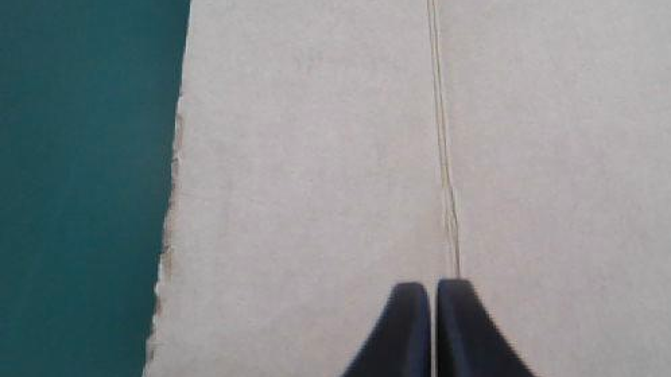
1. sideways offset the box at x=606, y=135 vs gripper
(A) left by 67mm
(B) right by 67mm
B
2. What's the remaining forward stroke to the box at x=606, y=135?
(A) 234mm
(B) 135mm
B
